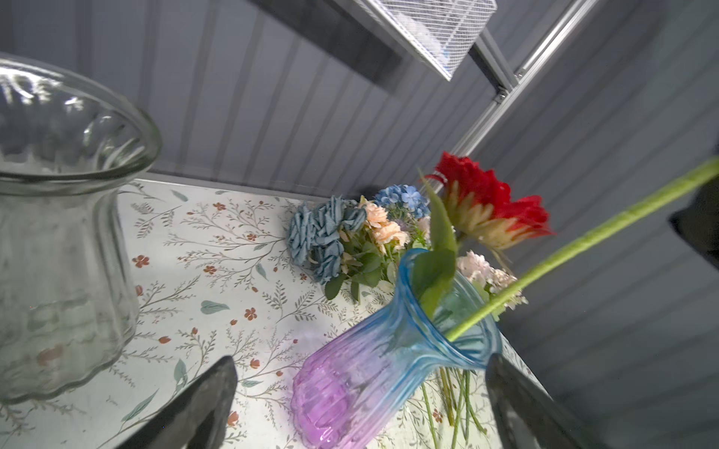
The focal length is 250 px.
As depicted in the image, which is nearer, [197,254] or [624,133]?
[197,254]

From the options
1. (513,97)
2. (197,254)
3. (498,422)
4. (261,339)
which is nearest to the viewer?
(498,422)

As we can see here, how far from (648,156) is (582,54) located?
273 mm

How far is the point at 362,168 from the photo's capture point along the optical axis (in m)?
0.67

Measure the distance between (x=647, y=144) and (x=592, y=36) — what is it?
0.906ft

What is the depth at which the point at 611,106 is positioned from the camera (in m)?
0.57

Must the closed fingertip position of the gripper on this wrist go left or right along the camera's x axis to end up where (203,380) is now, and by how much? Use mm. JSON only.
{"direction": "left", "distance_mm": 49}

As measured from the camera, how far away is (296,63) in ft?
1.36

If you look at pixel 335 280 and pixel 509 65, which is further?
pixel 509 65

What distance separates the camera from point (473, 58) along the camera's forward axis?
0.59 m

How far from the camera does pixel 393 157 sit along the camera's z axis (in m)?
0.70

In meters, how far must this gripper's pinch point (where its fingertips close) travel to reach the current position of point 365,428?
0.18

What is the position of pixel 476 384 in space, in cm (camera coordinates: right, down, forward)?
(22.0, 28.4, 47.7)

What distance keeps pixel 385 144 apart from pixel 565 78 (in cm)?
47.7

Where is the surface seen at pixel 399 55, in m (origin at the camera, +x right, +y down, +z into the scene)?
(0.076, -0.311, 0.492)

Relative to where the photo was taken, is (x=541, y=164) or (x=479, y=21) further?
(x=541, y=164)

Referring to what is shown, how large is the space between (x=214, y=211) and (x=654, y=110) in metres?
0.89

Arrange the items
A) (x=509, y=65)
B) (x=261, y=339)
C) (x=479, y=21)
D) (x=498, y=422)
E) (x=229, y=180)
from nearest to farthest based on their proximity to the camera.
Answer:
1. (x=498, y=422)
2. (x=261, y=339)
3. (x=479, y=21)
4. (x=229, y=180)
5. (x=509, y=65)

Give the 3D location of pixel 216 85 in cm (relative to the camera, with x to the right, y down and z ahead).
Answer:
(-22.0, -19.9, 38.3)

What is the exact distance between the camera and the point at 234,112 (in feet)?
1.39

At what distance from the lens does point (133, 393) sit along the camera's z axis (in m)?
0.23

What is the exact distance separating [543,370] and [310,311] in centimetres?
64.6

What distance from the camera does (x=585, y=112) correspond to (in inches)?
23.73

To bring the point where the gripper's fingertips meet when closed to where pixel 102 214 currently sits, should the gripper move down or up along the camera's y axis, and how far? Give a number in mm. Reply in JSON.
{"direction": "up", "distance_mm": 57}

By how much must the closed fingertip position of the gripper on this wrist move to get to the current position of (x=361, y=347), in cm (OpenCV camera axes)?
(0.2, 5.1, 13.1)

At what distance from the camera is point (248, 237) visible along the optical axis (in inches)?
16.45

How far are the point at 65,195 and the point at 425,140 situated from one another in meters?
0.71
